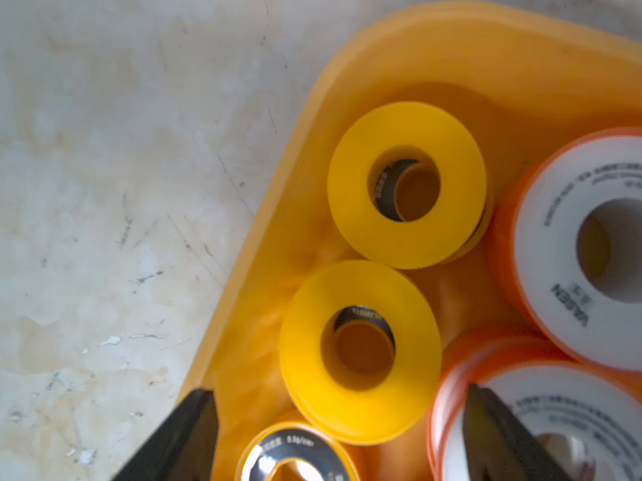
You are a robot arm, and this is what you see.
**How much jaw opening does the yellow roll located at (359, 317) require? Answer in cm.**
about 5 cm

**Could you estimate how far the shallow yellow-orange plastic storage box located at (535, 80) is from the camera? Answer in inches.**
about 5 in

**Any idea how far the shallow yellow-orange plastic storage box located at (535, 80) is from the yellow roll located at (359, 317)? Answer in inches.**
about 4 in

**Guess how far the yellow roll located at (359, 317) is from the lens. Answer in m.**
about 0.14 m

